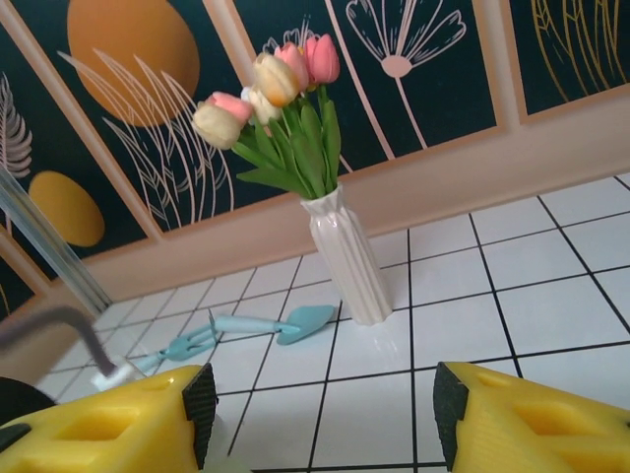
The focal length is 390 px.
How much is the width of the vase?
A) 5 cm
B) 8 cm
A) 5 cm
How far from the camera would you say the vase is?
A) 98 cm
B) 65 cm
C) 43 cm
D) 146 cm
C) 43 cm
